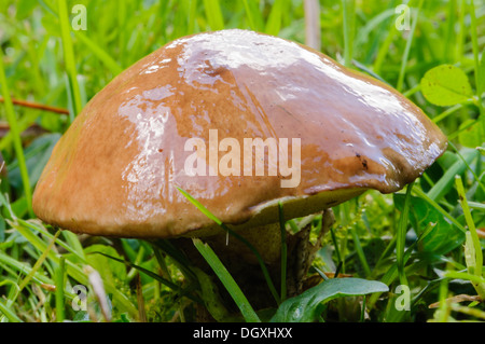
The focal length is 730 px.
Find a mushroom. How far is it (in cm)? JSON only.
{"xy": [211, 152], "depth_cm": 16.1}
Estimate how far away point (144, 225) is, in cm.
15.7
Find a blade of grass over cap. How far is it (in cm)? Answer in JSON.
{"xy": [238, 237], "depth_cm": 17.4}
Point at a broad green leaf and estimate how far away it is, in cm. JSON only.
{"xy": [323, 294], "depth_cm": 17.0}
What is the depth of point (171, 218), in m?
0.156
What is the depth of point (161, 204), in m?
0.158
